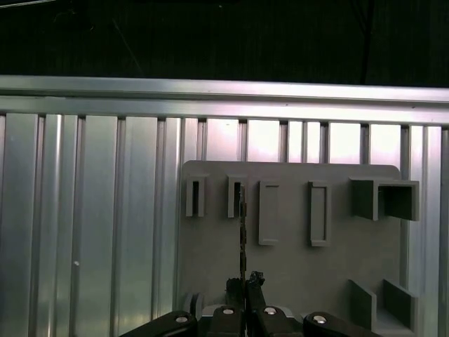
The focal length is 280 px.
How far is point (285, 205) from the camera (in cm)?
26.1
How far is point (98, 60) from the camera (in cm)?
107.6
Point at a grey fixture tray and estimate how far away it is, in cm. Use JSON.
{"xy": [323, 227], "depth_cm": 25.3}
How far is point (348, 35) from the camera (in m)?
1.08
